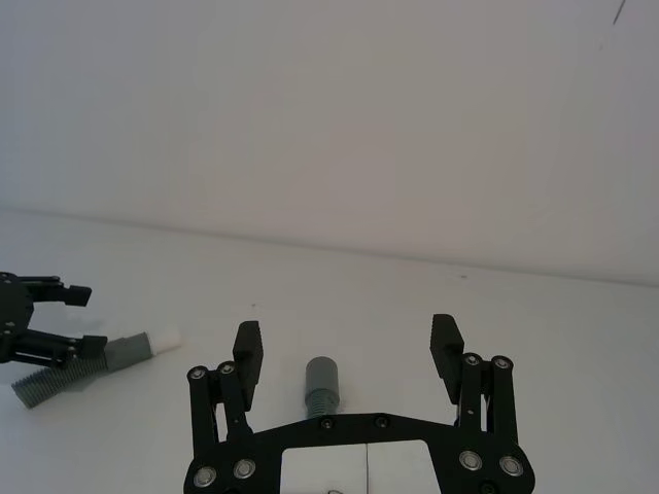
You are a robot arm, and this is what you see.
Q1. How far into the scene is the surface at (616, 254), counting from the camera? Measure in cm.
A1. roughly 54.6 cm

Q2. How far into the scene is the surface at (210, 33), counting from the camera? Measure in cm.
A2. roughly 49.8 cm

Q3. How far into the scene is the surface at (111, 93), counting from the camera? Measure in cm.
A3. roughly 55.4 cm

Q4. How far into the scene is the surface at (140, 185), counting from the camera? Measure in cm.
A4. roughly 62.7 cm

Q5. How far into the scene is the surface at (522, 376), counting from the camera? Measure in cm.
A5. roughly 39.0 cm

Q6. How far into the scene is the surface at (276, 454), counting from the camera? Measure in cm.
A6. roughly 10.9 cm

